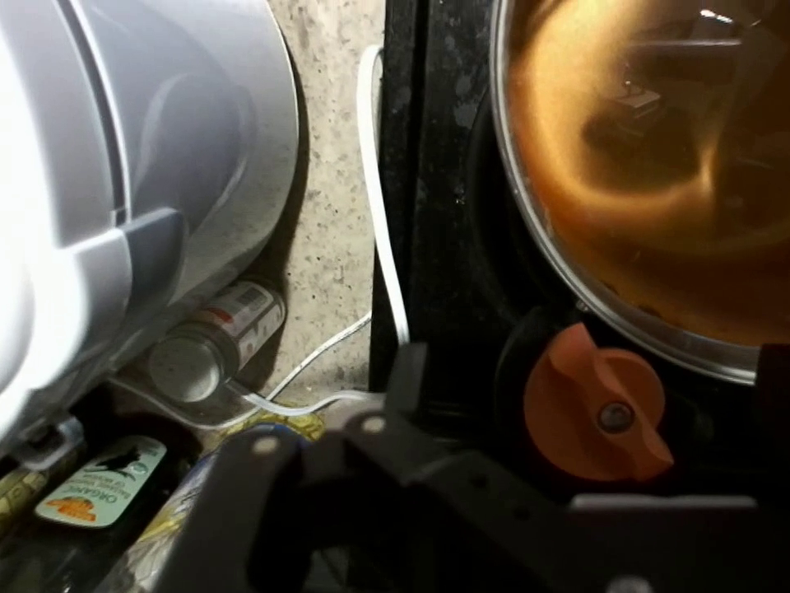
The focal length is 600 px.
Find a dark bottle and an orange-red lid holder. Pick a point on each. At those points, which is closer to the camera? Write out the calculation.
Dark bottle: pixel (37, 552), depth ≈ 36.8 cm
Orange-red lid holder: pixel (578, 411), depth ≈ 21.6 cm
Comparison: 21.6 < 36.8
Closer to the camera: orange-red lid holder
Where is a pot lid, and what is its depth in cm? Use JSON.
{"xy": [727, 272], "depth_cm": 33.5}
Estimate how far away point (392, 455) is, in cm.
10.6
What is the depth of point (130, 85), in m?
0.199
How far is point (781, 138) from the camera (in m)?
0.324
